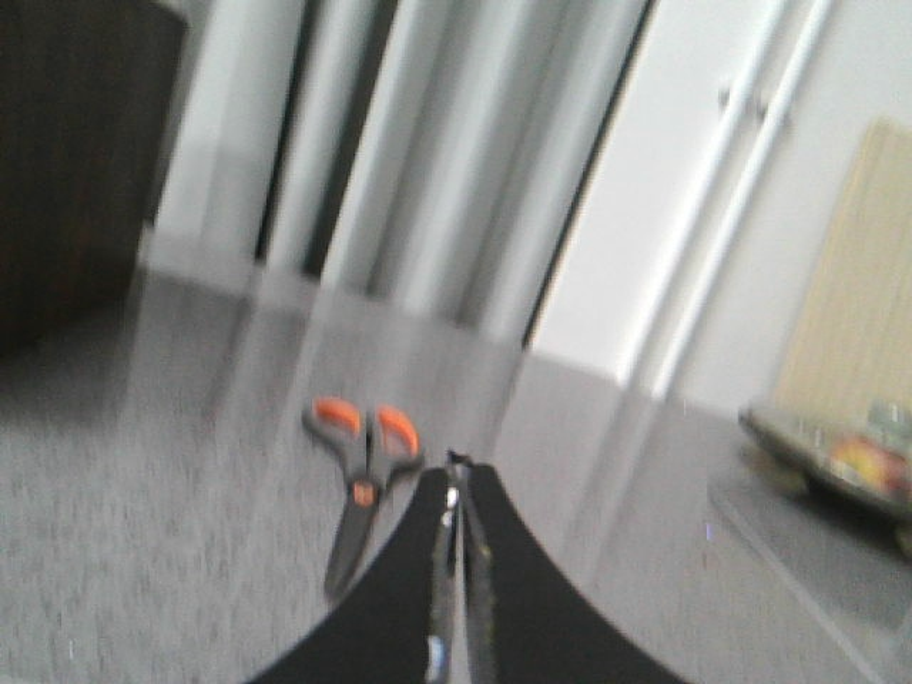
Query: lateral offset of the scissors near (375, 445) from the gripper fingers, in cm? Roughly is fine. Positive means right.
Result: -5
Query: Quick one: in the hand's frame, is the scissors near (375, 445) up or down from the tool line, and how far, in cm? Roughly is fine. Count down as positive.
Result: 15
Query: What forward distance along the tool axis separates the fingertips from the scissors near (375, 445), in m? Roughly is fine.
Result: 0.28
